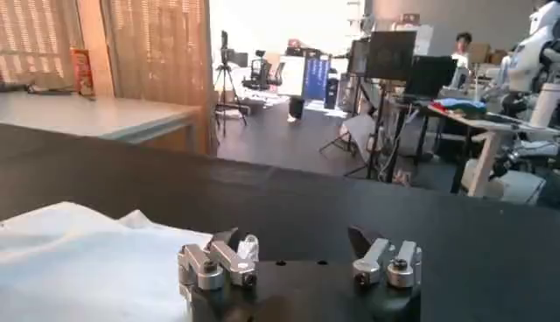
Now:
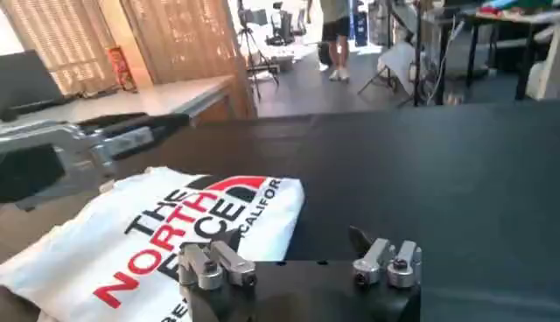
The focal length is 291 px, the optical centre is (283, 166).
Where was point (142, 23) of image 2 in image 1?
[118, 33]
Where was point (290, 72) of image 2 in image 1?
[259, 116]
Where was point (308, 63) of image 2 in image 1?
[278, 112]
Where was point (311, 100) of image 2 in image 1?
[273, 147]
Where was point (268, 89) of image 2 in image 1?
[234, 128]
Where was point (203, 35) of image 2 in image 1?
[180, 61]
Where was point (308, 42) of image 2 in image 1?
[281, 93]
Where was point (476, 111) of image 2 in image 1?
[424, 195]
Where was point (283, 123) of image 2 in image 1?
[239, 168]
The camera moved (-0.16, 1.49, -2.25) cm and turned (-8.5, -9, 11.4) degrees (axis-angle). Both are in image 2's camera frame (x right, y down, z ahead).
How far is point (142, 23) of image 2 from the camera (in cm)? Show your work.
In image 1: (118, 33)
Lens distortion: small
With the camera's turn undone = (118, 33) rotated by (8.5, 9, -11.4) degrees = (138, 22)
Disparity in x = 138 − 142 = -4 px, too small to triangulate
Estimated depth ≈ 149.6 cm
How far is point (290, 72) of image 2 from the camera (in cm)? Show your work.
In image 1: (259, 116)
Lens distortion: small
With the camera's turn undone = (259, 116) rotated by (8.5, 9, -11.4) degrees = (290, 72)
Disparity in x = 290 − 290 = 0 px, too small to triangulate
Estimated depth ≈ 537.4 cm
